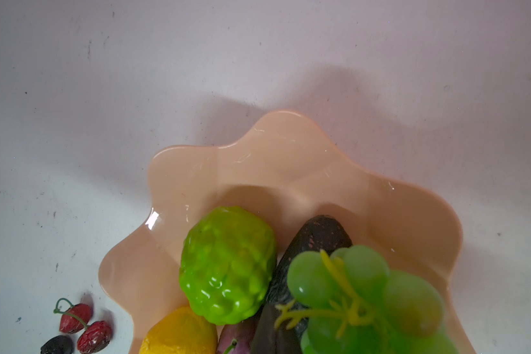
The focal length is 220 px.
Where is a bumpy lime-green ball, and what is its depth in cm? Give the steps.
Position in the image: (229, 244)
Edges: (183, 249), (269, 281)
Apparent span = sqrt((269 - 183)^2 + (281 - 249)^2) = 92 px
Real span ≈ 6.1 cm
Depth = focal length * real span / apparent span = 220 * 6.1 / 92 = 14.6 cm
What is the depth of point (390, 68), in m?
0.174
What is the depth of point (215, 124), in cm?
21.7
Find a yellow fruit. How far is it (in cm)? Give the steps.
Position in the image: (178, 346)
Edges: (141, 345), (216, 345)
Apparent span = 216 - 141 = 75 px
Real span ≈ 5.2 cm
Depth = focal length * real span / apparent span = 220 * 5.2 / 75 = 15.3 cm
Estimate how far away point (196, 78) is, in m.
0.223
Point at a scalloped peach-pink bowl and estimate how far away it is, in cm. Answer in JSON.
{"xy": [283, 173], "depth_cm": 15.9}
